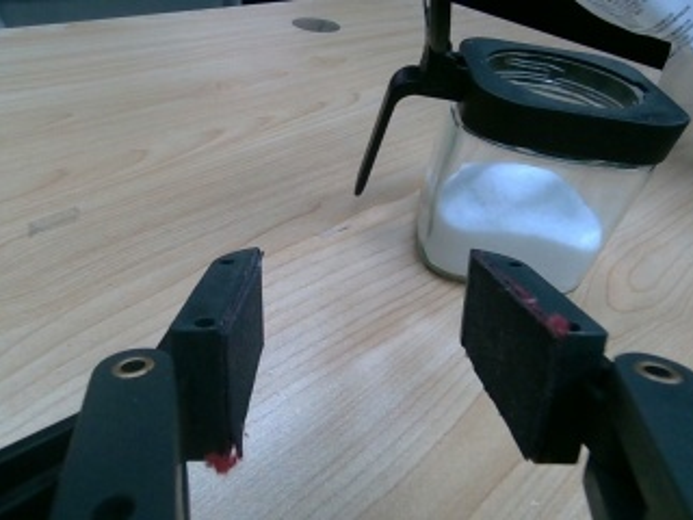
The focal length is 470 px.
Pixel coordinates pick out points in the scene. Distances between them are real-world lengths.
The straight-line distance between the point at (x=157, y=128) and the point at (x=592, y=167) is 23.0 cm.
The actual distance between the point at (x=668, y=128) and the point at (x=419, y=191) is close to 12.3 cm.
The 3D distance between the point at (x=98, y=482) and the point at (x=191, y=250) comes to 16.2 cm.
